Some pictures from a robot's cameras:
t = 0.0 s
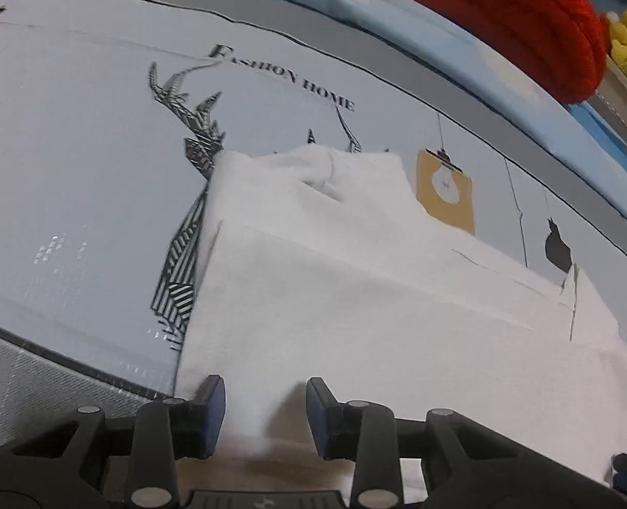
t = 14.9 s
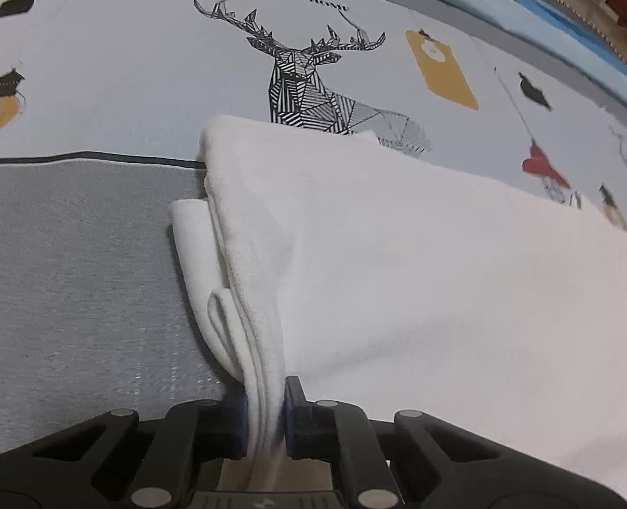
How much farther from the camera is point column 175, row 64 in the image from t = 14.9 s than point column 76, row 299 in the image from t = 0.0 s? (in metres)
0.088 metres
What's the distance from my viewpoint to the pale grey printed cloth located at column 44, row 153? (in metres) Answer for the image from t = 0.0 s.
0.179 metres
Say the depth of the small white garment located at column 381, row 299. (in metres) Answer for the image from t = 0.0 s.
0.202 metres
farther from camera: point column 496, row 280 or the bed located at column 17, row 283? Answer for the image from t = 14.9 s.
point column 496, row 280
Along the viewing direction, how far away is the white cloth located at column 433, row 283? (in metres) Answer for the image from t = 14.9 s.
0.195 metres
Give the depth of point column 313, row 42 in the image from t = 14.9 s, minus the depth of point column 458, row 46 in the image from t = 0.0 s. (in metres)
-0.142 metres
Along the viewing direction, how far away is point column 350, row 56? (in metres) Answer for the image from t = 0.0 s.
0.342 metres
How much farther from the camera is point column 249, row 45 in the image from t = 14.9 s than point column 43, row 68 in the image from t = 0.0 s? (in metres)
0.068 metres
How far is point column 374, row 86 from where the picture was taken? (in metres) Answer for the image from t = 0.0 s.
0.329 metres
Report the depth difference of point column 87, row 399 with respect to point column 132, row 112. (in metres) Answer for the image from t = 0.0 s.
-0.077 metres
